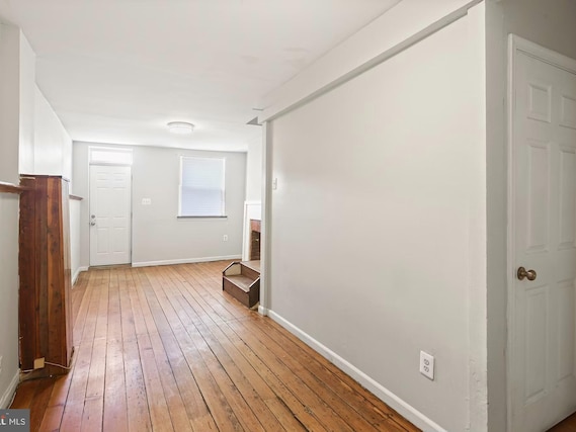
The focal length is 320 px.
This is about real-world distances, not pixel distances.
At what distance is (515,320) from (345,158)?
58.1 inches

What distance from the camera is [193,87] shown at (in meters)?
3.29

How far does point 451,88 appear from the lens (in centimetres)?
170

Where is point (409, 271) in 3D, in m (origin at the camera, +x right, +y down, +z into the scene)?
(0.73, 0.34, 1.95)

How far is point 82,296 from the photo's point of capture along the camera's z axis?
435cm

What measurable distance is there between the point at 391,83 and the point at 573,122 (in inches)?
42.2

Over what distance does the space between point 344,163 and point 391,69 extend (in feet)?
2.37

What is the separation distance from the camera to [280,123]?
3.46m

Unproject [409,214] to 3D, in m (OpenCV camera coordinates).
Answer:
(0.73, -0.01, 1.95)

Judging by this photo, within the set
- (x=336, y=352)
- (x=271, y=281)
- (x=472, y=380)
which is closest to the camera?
(x=472, y=380)

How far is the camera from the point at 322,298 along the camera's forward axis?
9.15ft

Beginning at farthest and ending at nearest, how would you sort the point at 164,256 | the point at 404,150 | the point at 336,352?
the point at 164,256
the point at 336,352
the point at 404,150

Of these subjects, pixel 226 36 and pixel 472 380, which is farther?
pixel 226 36

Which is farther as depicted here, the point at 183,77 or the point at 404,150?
the point at 183,77

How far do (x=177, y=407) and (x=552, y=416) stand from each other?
223 centimetres

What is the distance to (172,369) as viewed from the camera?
97.9 inches

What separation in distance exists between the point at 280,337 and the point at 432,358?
165 cm

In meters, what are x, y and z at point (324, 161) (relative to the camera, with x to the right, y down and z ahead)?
(0.31, -0.47, 2.75)

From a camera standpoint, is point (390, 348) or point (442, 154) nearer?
point (442, 154)

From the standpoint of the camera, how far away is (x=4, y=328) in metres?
2.02

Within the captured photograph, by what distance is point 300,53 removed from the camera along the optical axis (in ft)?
8.38

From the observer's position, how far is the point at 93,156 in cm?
606

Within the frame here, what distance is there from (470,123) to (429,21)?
0.63 metres
